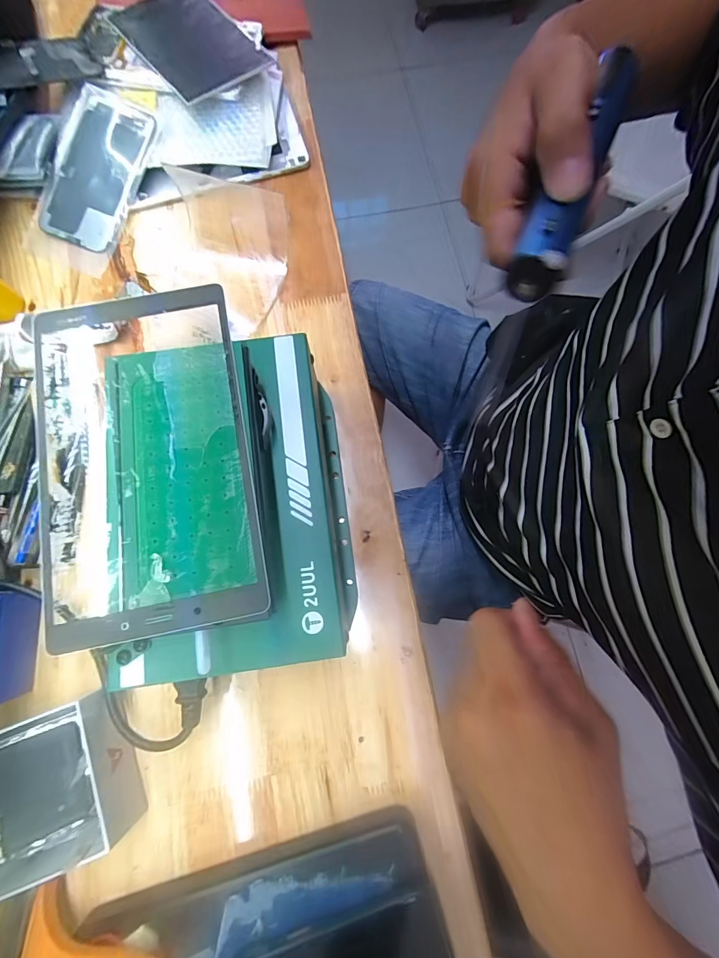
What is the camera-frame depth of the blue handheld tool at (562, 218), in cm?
20.7
